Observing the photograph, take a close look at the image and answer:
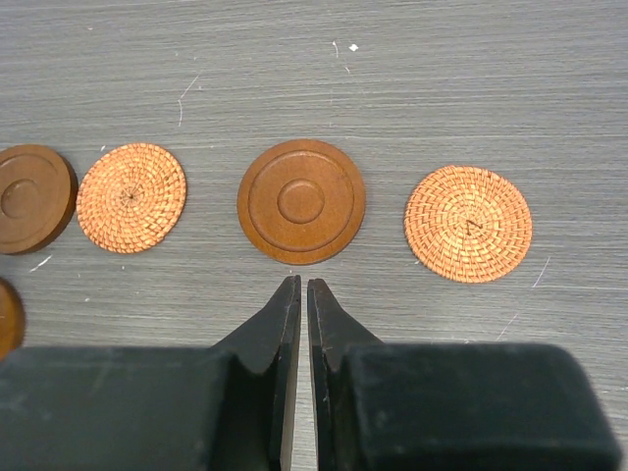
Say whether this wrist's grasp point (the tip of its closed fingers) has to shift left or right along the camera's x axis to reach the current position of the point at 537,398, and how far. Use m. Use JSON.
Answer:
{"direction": "right", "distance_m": 0.021}

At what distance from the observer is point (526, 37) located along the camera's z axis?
1.131 ft

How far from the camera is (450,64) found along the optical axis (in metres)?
0.348

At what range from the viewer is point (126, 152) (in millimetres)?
364

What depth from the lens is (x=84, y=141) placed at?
0.379 meters

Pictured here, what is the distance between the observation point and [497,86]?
338 mm

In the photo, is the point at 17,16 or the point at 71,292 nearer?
the point at 71,292

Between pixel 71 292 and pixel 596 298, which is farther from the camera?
pixel 71 292

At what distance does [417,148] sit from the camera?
1.095 feet

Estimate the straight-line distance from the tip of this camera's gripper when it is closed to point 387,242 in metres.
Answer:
0.183

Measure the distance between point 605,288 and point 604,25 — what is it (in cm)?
23.5

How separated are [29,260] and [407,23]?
42.0cm

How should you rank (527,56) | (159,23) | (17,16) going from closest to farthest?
(527,56)
(159,23)
(17,16)

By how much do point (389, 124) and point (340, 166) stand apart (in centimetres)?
6.2

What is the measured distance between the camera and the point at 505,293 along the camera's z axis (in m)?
0.298

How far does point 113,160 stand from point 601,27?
1.505ft

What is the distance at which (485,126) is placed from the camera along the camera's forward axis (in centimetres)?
33.1

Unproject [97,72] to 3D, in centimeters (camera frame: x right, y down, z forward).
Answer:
(-21.9, -17.4, 39.6)

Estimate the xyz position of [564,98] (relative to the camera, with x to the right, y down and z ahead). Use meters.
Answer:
(0.220, -0.122, 0.328)

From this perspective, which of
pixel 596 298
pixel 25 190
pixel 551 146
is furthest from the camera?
pixel 25 190

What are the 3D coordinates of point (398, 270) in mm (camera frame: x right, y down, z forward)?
(73, 25, 312)

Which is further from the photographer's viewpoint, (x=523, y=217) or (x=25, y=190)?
(x=25, y=190)

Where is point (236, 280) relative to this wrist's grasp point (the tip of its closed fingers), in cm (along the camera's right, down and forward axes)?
(-5.9, 1.6, 17.8)

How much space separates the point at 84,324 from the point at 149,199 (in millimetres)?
123

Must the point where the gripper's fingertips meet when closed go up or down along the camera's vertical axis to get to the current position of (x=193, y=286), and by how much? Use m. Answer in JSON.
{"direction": "down", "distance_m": 0.022}

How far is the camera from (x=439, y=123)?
337 millimetres

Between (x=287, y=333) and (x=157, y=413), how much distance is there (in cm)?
7.1
